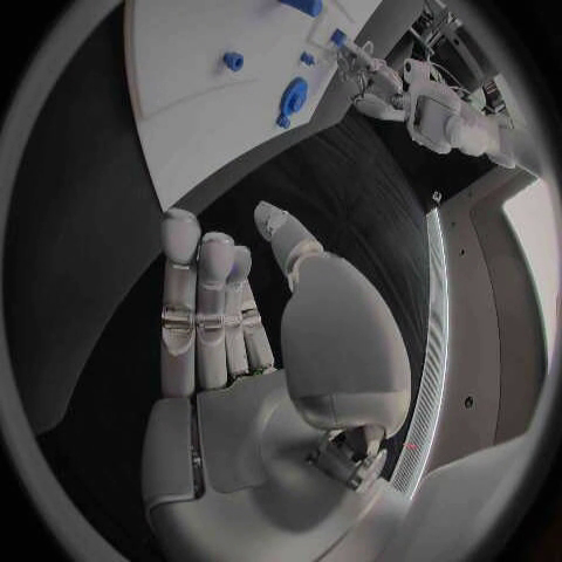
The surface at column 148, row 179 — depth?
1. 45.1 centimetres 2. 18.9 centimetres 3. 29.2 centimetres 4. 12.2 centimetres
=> 4.
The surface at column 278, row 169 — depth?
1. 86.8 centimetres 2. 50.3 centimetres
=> 1.
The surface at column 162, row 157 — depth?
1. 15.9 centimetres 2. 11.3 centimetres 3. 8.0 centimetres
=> 2.
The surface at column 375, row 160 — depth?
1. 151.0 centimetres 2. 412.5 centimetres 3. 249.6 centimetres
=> 1.
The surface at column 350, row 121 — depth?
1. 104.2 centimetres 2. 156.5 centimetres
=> 2.
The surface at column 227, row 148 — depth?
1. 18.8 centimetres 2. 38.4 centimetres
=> 1.
